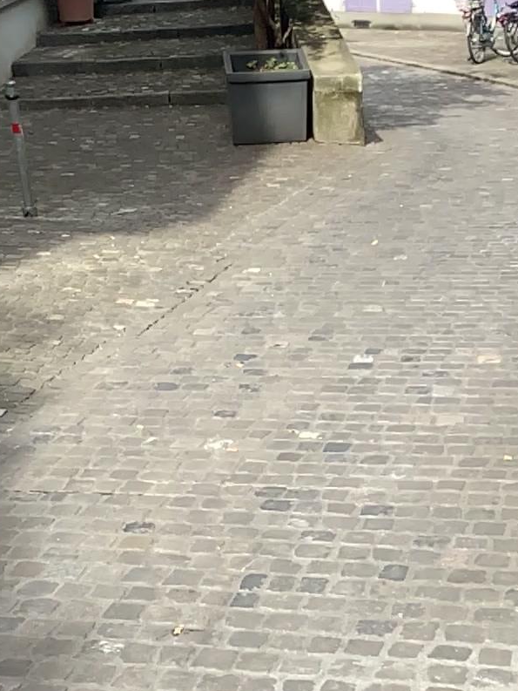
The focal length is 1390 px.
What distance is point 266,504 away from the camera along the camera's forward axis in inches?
156

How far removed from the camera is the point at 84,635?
3.25m

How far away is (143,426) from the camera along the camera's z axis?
470 cm

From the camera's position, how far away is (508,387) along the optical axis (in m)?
4.85

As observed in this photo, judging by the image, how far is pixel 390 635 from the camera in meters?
3.15
